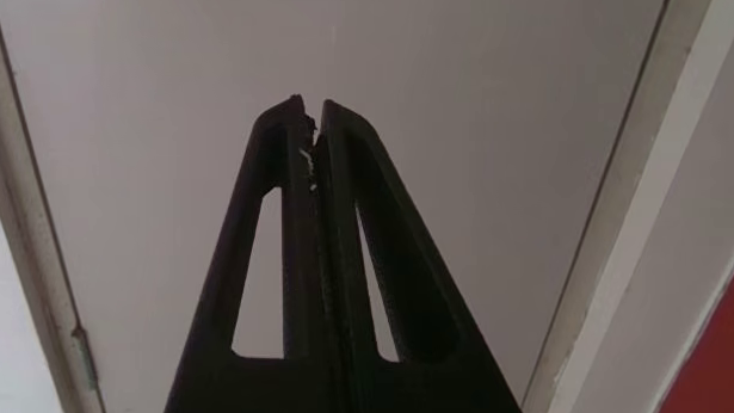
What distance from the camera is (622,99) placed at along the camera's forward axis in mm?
652

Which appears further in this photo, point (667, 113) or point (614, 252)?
point (614, 252)

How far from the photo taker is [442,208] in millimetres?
716

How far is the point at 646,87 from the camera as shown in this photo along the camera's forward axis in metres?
0.646

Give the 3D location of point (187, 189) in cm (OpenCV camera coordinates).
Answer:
(-15.9, -1.6, 67.2)

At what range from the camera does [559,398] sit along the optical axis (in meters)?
0.909

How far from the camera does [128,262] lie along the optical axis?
73.1cm

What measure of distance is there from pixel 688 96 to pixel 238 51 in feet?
1.139

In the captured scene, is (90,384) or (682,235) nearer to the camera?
(682,235)

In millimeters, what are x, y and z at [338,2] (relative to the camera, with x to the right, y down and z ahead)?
(-22, -150, 562)

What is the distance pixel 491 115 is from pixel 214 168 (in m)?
0.235

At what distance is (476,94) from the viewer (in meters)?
0.633

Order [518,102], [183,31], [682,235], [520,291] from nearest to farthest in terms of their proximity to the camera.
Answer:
[183,31] < [518,102] < [682,235] < [520,291]

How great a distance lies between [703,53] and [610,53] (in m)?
0.063

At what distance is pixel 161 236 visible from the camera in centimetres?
71.1

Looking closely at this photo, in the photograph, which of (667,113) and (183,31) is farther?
(667,113)

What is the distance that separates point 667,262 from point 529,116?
19.6cm

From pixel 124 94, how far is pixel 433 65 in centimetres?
24.5

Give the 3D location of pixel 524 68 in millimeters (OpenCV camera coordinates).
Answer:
(119, -108, 621)

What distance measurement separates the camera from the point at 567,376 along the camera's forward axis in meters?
0.885

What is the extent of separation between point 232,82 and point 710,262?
0.450m

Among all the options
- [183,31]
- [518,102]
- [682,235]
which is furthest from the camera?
[682,235]

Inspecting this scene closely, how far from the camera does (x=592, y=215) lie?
2.437 ft
